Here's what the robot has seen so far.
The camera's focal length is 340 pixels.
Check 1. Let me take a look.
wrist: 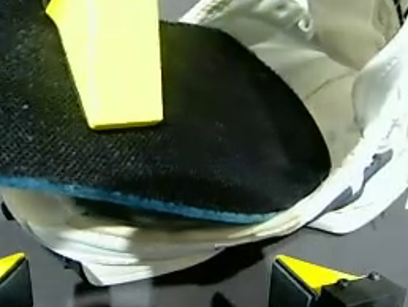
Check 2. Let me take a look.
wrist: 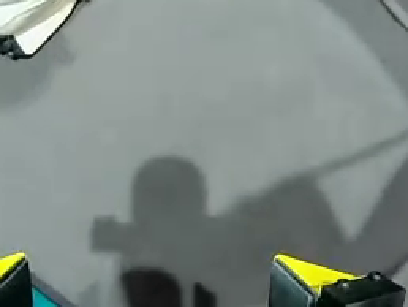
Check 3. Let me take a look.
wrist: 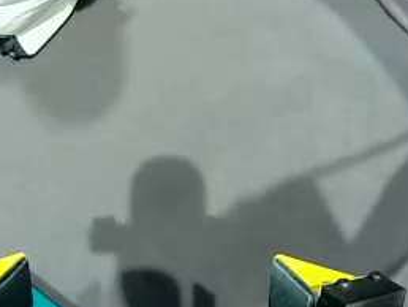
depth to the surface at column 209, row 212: 12in.
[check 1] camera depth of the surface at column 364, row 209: 7in.
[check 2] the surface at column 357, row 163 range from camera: 14in.
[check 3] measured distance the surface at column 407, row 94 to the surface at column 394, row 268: 9in.
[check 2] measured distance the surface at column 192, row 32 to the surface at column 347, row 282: 13in.
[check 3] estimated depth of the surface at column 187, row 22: 14in.
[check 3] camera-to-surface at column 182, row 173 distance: 13in.
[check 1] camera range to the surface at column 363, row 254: 8in.
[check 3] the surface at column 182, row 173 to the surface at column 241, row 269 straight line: 4in.
